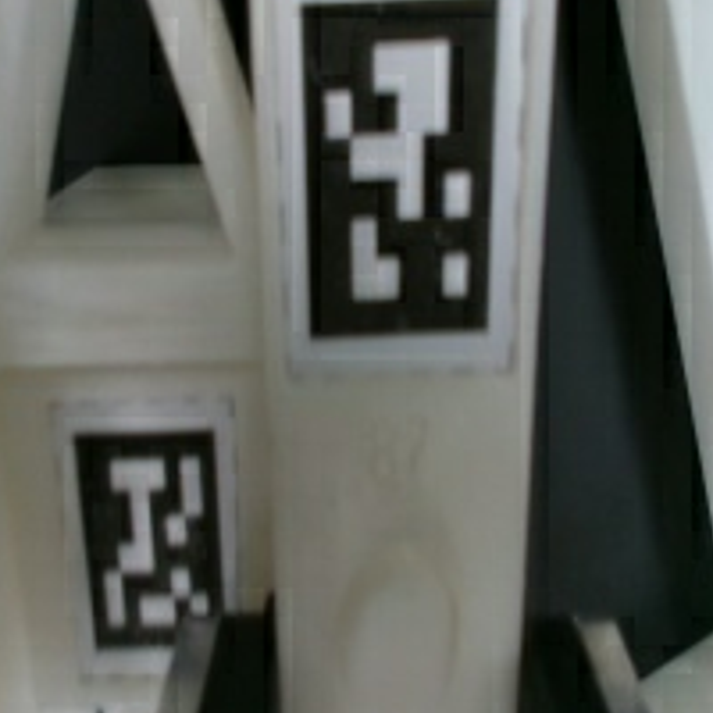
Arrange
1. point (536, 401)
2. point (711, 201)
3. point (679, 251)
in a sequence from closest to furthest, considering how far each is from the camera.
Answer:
point (711, 201) < point (679, 251) < point (536, 401)

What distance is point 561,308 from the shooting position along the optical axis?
0.582 feet

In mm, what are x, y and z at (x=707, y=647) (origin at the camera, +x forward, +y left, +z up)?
(198, -123, -57)

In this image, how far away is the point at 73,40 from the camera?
165 millimetres

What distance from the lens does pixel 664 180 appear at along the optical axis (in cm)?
16.0

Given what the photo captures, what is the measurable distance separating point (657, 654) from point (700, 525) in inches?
1.20

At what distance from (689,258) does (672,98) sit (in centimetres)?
2.8

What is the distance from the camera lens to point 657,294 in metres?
0.18

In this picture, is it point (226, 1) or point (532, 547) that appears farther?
point (532, 547)

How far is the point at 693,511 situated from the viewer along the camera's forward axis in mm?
190

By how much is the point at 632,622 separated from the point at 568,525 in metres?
0.03

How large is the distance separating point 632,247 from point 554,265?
24 millimetres

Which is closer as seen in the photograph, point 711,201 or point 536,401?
point 711,201

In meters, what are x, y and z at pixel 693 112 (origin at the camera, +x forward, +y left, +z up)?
(0.138, -0.082, 0.034)

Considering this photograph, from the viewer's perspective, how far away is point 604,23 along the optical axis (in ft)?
0.53

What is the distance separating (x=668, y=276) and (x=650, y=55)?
0.04 m

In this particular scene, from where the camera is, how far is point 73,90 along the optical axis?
0.550 ft

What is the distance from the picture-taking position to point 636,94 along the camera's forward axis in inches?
6.46

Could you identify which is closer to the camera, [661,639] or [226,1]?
[226,1]

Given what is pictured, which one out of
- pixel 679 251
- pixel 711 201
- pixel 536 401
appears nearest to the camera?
pixel 711 201

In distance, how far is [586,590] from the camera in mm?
196

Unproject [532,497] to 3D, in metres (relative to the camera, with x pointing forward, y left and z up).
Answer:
(0.190, -0.059, -0.027)
